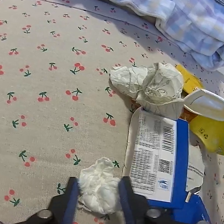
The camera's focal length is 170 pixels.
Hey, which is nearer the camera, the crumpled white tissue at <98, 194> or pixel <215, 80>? The crumpled white tissue at <98, 194>
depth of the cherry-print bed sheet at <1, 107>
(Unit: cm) Approx. 11.9 cm
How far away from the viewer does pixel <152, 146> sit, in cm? Approx. 14.1 cm
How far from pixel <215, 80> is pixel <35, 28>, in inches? Approx. 17.0 in
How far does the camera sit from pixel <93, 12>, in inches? Approx. 10.0 in
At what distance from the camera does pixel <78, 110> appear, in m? Approx. 0.154 m
